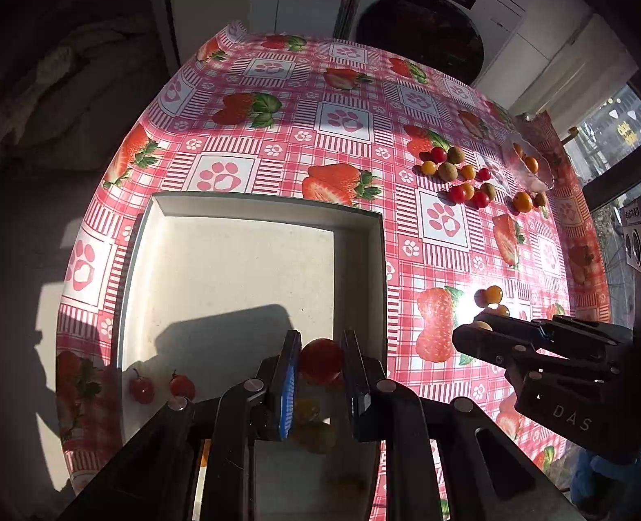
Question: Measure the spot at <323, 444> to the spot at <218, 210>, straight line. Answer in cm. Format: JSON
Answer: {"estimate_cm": 22.2}

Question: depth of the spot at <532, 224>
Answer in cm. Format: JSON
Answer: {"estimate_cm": 31.9}

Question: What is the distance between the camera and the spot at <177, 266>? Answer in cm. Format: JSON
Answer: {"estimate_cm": 20.6}

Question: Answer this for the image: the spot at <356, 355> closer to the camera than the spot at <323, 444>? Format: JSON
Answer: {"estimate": true}

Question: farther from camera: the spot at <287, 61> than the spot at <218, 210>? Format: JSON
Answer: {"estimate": true}

